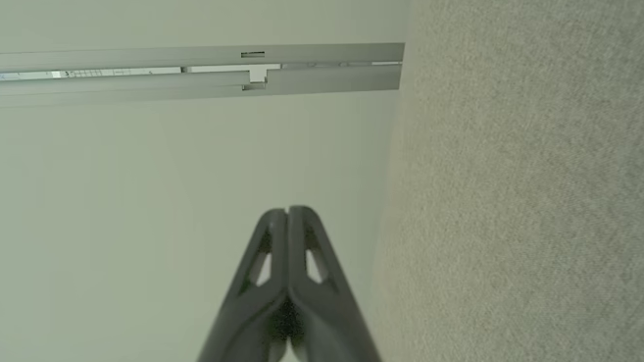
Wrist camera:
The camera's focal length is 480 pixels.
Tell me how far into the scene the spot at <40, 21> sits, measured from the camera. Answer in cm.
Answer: About 57.5 centimetres.
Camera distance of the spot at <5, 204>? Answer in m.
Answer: About 0.698 metres.
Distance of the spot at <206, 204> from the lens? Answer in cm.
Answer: About 75.7 centimetres.
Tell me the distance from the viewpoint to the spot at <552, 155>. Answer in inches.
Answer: About 8.4 inches.
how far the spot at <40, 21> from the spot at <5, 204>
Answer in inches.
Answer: About 11.9 inches.
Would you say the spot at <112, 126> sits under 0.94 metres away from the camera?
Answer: Yes.
